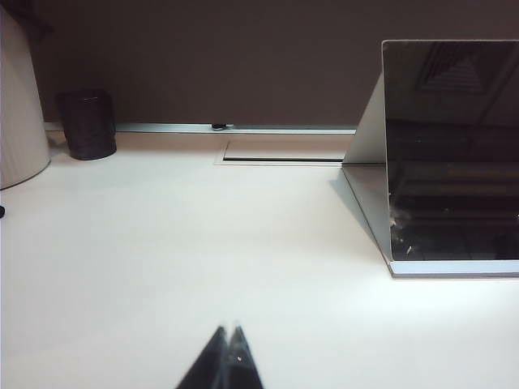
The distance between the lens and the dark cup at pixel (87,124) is 59 cm.
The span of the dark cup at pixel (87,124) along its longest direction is 12 cm.
